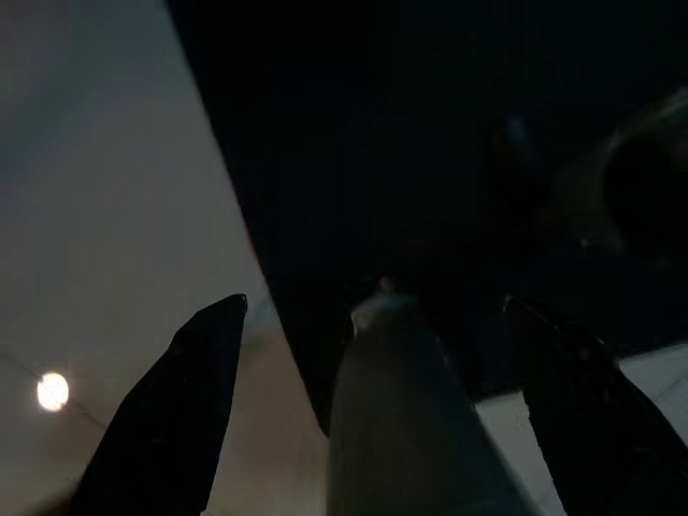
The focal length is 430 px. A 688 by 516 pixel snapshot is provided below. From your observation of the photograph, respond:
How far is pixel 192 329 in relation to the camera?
8.9cm

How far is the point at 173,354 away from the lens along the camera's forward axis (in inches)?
3.20

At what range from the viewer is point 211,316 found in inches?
3.75

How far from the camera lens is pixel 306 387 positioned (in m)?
0.69

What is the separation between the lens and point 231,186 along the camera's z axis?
0.63m

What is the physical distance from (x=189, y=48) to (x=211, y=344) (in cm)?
61.4

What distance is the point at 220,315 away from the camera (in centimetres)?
9.7

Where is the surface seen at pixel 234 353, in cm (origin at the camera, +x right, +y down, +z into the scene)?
(-2.7, 2.2, 10.4)

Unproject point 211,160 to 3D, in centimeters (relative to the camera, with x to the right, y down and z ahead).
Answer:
(-19.8, -14.5, 62.5)

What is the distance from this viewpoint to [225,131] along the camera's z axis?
1.996ft

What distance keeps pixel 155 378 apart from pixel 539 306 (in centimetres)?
8.5

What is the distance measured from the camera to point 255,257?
654 mm

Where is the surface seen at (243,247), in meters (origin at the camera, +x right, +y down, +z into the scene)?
(-0.157, -0.019, 0.652)

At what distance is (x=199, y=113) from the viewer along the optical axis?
0.61 m
